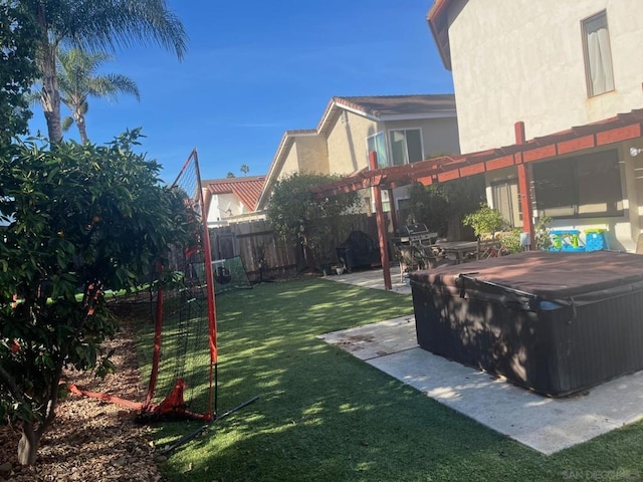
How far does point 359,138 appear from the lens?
64.7 ft

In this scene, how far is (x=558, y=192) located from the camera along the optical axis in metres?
11.0

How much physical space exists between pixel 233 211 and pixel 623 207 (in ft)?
98.1

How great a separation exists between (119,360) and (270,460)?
182 inches

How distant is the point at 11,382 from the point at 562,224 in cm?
1083

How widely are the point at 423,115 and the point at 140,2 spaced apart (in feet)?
33.6

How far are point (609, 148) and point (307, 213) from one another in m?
8.60

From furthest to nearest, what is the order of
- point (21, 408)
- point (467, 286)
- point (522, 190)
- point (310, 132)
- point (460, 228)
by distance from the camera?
point (310, 132)
point (460, 228)
point (522, 190)
point (467, 286)
point (21, 408)

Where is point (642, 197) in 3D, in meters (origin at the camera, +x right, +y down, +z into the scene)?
(5.97, -0.81, 8.95)

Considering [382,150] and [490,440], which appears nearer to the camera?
[490,440]

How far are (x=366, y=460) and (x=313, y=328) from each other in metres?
4.47

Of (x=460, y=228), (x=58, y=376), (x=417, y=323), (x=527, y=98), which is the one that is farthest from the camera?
(x=460, y=228)

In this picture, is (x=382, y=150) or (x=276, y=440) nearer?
(x=276, y=440)

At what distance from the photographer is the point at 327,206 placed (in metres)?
15.7

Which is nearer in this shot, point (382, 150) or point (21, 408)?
point (21, 408)

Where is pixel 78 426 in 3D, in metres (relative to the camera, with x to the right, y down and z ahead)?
(-2.40, 1.83, 4.75)

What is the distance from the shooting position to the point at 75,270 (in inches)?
146

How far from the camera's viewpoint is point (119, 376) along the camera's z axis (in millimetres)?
6547

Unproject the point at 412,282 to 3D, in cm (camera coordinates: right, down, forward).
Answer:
(114, 52, 602)

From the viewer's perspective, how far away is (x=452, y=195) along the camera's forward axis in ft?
56.7

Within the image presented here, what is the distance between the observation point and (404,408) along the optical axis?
14.3 ft

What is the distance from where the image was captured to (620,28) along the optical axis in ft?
29.5

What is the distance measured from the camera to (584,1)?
31.6 ft
